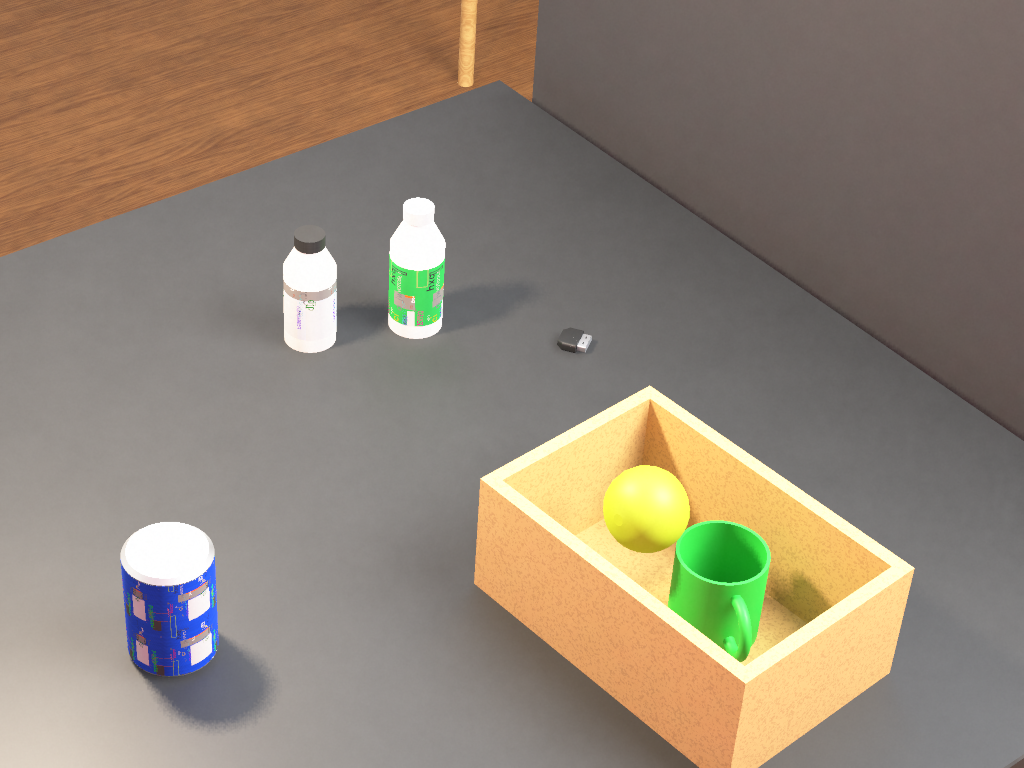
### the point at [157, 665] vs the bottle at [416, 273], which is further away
The bottle at [416, 273].

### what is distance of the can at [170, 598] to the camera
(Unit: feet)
About 5.4 feet.

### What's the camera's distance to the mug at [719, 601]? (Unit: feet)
About 5.6 feet.

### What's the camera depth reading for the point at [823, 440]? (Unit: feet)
About 6.6 feet.

